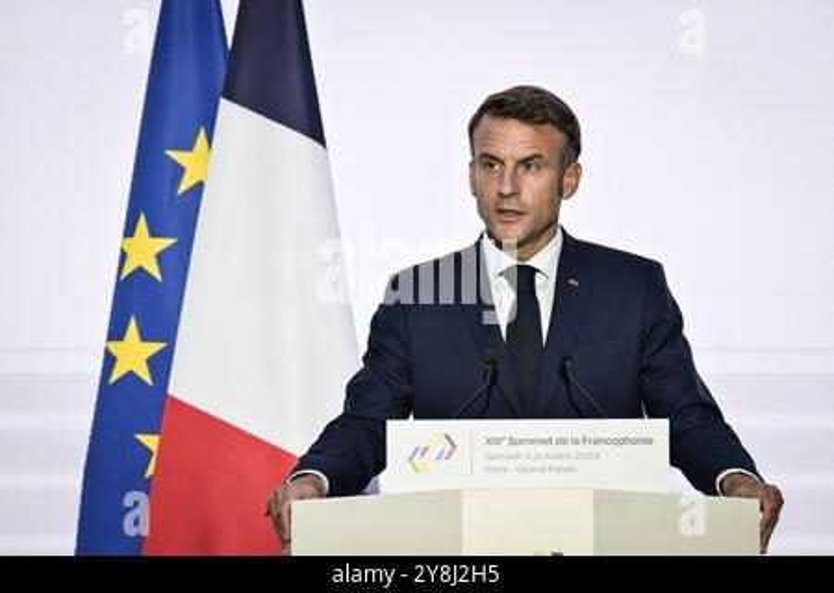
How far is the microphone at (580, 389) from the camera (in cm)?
432.4
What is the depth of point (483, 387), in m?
4.277
